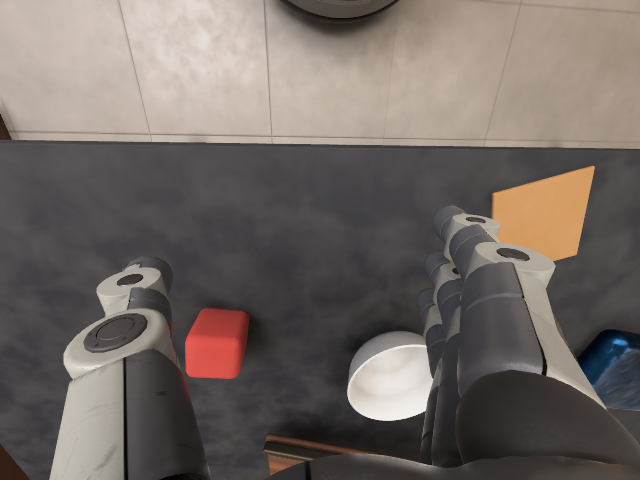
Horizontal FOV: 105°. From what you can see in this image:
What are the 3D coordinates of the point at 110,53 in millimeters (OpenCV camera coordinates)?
(-619, -551, 724)

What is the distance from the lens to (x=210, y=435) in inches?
13.42

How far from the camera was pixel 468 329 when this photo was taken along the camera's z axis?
0.204ft

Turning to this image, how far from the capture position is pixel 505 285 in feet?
0.22

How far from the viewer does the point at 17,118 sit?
2.506 feet

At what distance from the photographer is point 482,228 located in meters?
0.11

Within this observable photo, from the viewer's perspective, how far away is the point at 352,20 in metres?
0.68

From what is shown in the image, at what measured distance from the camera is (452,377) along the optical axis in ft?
0.27

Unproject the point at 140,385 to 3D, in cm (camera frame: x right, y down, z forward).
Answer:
(-5.0, 4.1, 6.9)

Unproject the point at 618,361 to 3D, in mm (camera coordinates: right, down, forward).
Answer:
(383, 156, 315)

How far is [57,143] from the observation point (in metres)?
0.19

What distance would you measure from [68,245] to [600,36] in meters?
1.50

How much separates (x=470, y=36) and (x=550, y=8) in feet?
0.87

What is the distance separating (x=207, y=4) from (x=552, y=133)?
1271 millimetres

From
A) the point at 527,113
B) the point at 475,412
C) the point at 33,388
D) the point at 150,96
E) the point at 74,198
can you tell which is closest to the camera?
the point at 475,412

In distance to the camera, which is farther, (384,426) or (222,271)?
(384,426)

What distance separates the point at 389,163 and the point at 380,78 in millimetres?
775

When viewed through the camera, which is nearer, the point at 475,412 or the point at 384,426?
the point at 475,412

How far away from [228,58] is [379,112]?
0.51 meters

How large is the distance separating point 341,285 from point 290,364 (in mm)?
126

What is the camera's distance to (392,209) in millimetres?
234

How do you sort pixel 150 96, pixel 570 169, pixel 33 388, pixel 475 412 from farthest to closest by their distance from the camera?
pixel 150 96 → pixel 33 388 → pixel 570 169 → pixel 475 412
